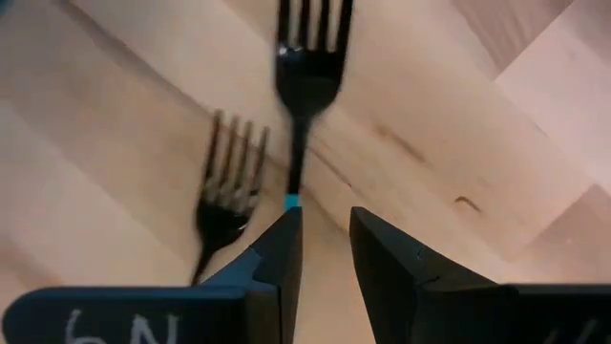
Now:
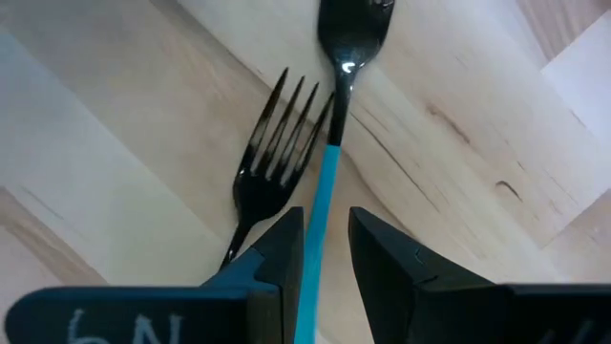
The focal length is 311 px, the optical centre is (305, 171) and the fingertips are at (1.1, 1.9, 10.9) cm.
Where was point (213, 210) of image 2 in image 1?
[177, 237]
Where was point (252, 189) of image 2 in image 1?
[214, 215]
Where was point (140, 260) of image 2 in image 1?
[116, 283]
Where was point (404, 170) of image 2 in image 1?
[358, 193]
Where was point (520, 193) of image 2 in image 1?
[483, 208]
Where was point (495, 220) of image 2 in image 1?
[457, 236]
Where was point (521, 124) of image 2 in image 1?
[477, 139]
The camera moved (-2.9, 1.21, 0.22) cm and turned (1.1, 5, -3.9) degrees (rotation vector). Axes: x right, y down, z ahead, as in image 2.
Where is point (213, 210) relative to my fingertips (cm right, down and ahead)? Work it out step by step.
Match in image 1: (177, 237)
Lens distortion: small
Without the rotation = (177, 237) rotated by (-1.1, -5, 3.9) degrees = (139, 236)
Shift in x = 139 - 213 = -74 px
Pixels from centre = 139 - 305 = -166 px
Depth = (focal length × move right - pixels from centre × move ahead) / shift = (311 × (-2.9) - (-166) × 0.22) / (-74) = (-901.9 - (-36.52)) / (-74) = -865.38 / (-74) = 11.7 cm
Right of the camera = (x - centre x) × depth / focal length = (213 - 305) × 11.7 / 311 = -3.5 cm
Down from the camera = (y - centre y) × depth / focal length = (210 - 171) × 11.7 / 311 = 1.5 cm
Offset = (right, down, depth) - fingertips = (-3.5, 1.5, 11.7) - (1.1, 1.9, 10.9) = (-4.6, -0.4, 0.8) cm
Between the fingers? maybe
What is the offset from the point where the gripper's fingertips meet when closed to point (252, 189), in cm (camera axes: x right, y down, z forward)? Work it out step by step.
Match in image 1: (214, 215)
Lens distortion: small
Without the rotation = (214, 215) rotated by (-1.1, -5, 3.9) degrees = (180, 215)
Shift in x = 180 - 252 = -72 px
Pixels from centre = 180 - 305 = -125 px
Depth = (focal length × move right - pixels from centre × move ahead) / shift = (311 × (-2.9) - (-125) × 0.22) / (-72) = (-901.9 - (-27.5)) / (-72) = -874.4 / (-72) = 12.1 cm
Right of the camera = (x - centre x) × depth / focal length = (252 - 305) × 12.1 / 311 = -2.1 cm
Down from the camera = (y - centre y) × depth / focal length = (189 - 171) × 12.1 / 311 = 0.7 cm
Offset = (right, down, depth) - fingertips = (-2.1, 0.7, 12.1) - (1.1, 1.9, 10.9) = (-3.2, -1.2, 1.2) cm
Between the fingers? no
